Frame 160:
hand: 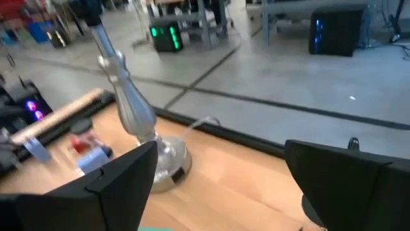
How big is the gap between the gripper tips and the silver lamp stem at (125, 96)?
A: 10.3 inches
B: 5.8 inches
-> A
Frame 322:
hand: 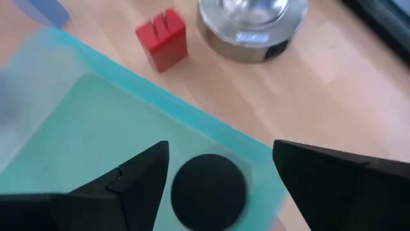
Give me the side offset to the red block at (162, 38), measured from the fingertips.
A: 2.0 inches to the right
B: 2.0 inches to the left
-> B
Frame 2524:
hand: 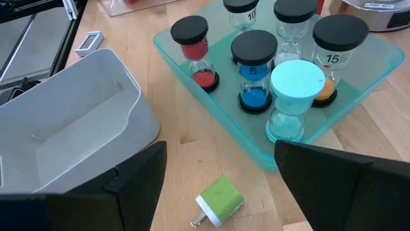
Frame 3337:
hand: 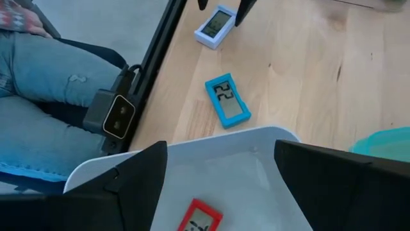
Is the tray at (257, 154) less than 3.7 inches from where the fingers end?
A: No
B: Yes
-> A
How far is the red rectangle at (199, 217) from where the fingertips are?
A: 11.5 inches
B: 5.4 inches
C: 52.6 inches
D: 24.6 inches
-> B
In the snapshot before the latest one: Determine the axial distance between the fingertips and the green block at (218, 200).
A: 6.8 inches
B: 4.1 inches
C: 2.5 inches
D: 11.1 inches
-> C
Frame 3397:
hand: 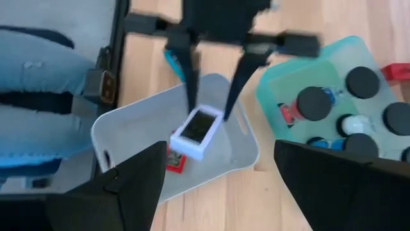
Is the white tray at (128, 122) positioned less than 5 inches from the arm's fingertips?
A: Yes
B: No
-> B
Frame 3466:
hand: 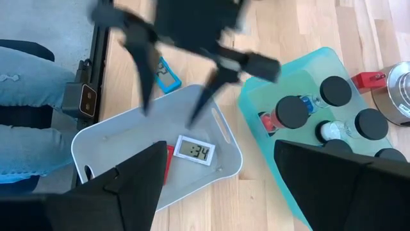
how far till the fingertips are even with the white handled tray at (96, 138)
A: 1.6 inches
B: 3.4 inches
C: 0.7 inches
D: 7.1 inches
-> D
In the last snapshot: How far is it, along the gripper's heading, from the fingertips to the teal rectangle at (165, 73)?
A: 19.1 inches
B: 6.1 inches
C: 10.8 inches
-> C
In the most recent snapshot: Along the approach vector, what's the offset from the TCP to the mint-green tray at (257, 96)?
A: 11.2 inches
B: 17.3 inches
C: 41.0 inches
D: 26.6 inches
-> A
